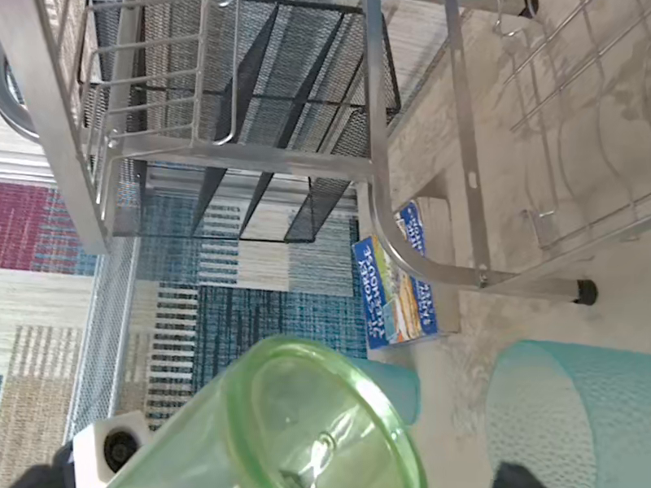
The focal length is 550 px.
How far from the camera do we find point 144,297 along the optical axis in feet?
2.706

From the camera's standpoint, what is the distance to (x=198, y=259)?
87.0 cm

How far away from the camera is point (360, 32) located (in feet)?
1.948

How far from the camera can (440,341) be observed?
0.603 meters

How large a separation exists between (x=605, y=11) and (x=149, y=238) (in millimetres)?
684

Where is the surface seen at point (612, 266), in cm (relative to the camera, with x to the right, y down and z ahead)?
(18.5, 1.1, 38.1)

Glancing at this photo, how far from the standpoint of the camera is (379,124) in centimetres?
39.0

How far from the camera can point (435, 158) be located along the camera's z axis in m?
0.631

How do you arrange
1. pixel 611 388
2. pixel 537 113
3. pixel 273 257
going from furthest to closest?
1. pixel 273 257
2. pixel 537 113
3. pixel 611 388

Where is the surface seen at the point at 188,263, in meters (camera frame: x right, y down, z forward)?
(-0.220, 0.026, 0.862)

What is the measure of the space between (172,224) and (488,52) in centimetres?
55.0

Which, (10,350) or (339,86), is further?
(10,350)

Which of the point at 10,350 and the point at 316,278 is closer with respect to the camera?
the point at 10,350

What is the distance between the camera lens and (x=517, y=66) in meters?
0.488

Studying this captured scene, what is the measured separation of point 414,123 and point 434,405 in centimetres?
31.0

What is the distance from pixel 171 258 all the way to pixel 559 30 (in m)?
0.627

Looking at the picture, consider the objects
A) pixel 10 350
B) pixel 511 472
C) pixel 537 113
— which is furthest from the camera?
pixel 10 350

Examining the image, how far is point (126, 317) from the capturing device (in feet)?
2.583

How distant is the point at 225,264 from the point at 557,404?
0.679 metres

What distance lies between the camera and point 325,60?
638 millimetres

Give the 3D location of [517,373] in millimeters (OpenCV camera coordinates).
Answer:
(89, 56, 279)

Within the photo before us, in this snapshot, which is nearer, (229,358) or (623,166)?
(623,166)

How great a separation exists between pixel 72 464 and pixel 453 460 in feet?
1.315
